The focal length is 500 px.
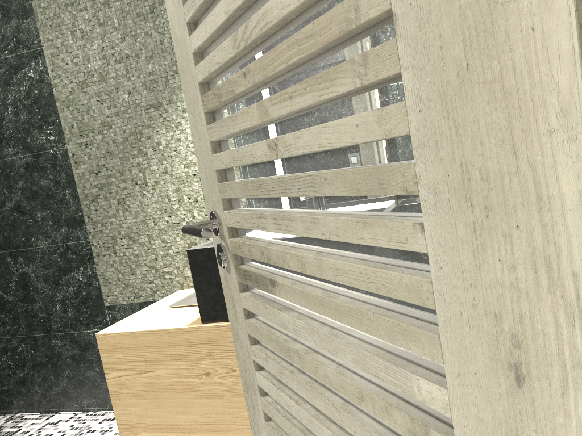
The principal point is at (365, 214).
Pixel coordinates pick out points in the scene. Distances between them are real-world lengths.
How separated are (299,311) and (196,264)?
125 centimetres

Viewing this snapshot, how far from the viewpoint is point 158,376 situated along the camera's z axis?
2.16m

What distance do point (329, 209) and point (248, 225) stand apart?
12.7 inches

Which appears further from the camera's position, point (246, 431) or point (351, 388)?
point (246, 431)

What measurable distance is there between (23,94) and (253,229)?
8.68 ft

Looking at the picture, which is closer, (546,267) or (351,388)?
(546,267)

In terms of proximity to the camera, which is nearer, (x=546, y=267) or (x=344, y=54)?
(x=546, y=267)

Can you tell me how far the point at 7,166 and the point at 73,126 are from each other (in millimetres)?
549

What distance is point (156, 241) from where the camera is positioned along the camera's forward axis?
9.21 feet

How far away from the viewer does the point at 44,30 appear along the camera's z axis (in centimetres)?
275

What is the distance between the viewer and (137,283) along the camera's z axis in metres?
2.88

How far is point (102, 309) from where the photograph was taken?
2973 mm

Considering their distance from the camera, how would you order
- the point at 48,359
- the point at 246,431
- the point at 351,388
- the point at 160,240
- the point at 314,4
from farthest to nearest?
the point at 48,359
the point at 160,240
the point at 246,431
the point at 351,388
the point at 314,4

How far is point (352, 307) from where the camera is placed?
2.35 ft

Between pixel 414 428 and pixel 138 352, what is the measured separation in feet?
6.18

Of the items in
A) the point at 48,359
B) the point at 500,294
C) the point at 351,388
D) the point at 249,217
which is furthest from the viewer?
the point at 48,359

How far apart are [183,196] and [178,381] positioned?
102 cm

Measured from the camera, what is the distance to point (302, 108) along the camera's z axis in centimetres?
73

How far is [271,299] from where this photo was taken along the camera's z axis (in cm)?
106

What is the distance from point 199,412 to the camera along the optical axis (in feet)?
7.04

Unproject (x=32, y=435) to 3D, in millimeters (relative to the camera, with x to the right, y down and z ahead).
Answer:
(-1963, 1306, 2926)

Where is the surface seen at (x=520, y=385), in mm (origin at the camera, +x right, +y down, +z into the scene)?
(146, 162, 468)

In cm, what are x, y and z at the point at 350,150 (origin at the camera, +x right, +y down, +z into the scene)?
(-2, -9, 67)
